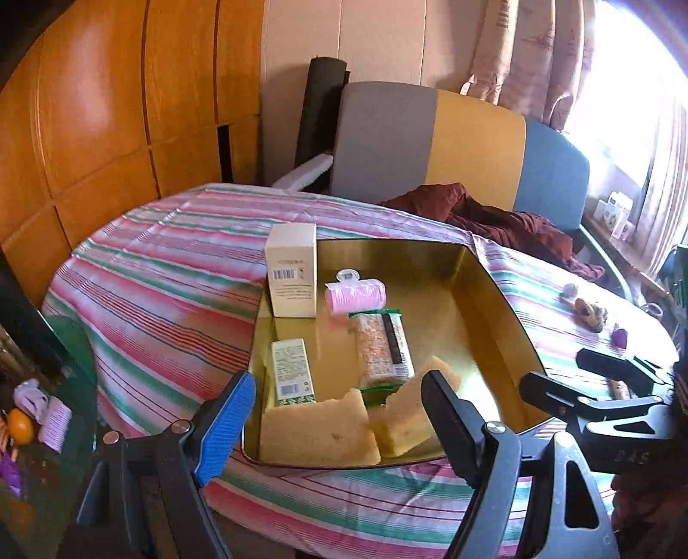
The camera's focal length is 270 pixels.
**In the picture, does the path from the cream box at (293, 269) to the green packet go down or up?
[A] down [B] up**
[A]

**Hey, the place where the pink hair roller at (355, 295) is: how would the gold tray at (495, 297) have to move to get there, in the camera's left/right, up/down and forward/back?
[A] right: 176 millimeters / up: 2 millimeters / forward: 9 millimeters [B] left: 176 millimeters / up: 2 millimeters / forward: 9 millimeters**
[B]

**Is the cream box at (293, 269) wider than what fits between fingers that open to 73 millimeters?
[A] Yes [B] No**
[B]

